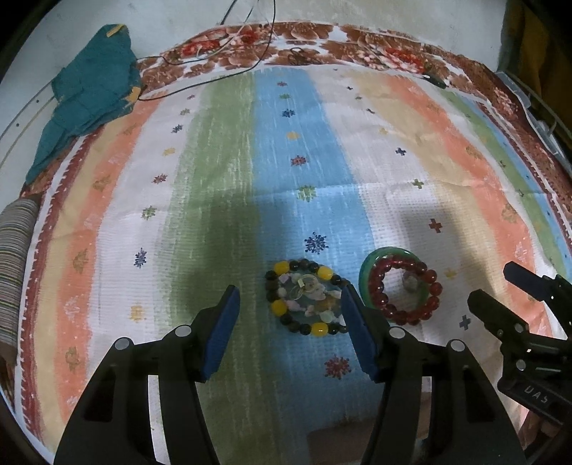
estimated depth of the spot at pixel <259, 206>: 229 millimeters
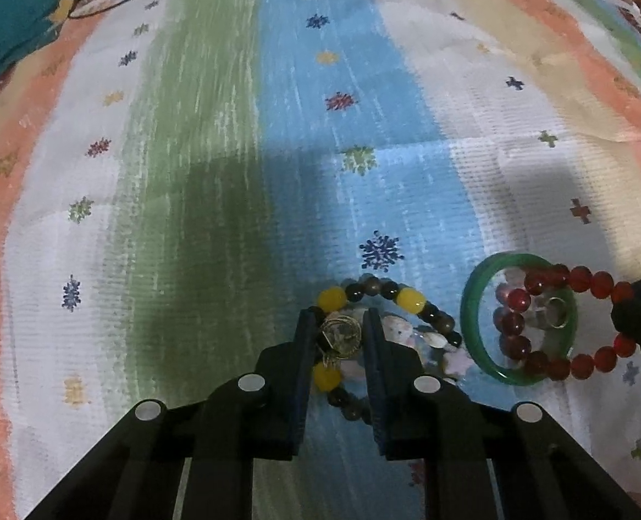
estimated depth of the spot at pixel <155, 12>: 278 millimeters
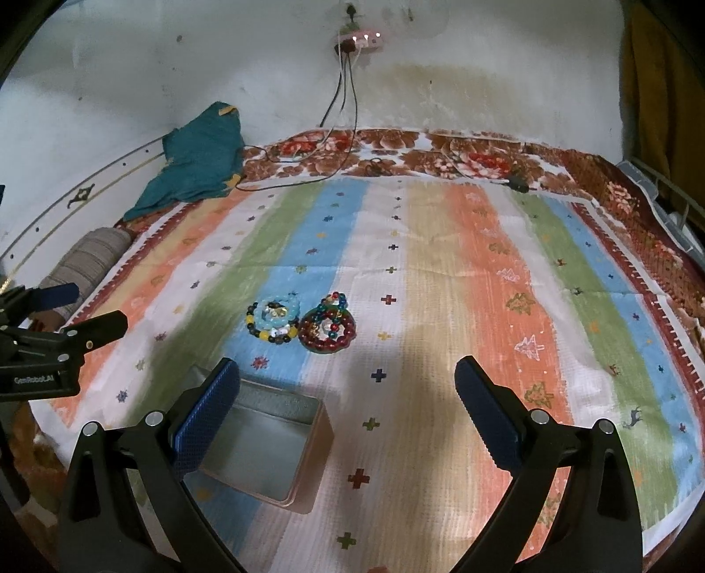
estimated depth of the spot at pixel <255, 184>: 768 millimeters
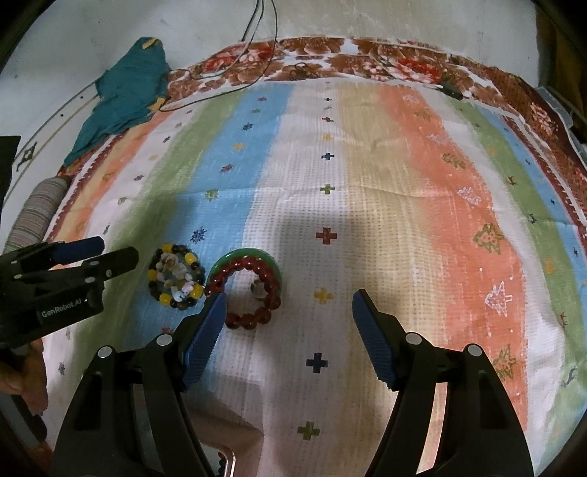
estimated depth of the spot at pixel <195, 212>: 258 millimeters
